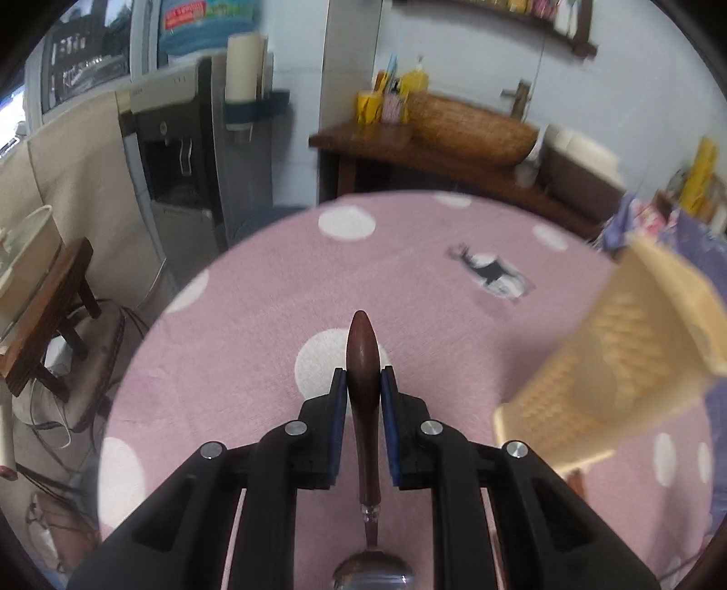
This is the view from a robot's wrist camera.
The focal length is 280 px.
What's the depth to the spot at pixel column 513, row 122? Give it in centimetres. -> 48.1 centimetres from the camera.
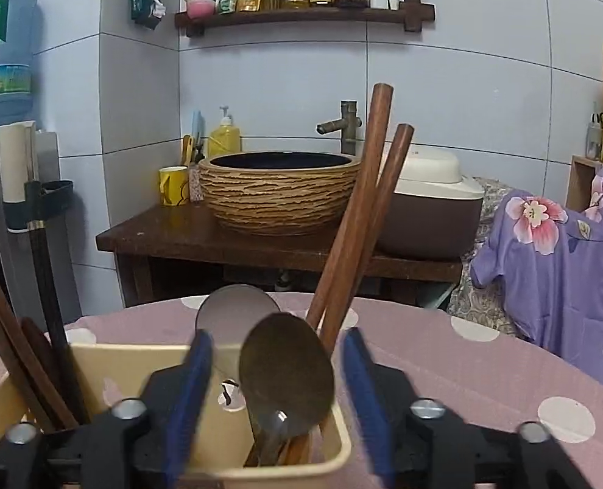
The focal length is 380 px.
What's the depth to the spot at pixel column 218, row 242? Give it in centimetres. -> 75.6 centimetres from the camera.
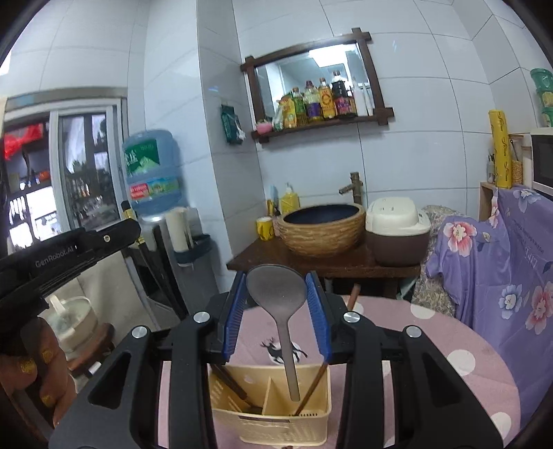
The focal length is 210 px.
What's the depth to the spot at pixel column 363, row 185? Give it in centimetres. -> 103.3 centimetres from the camera.
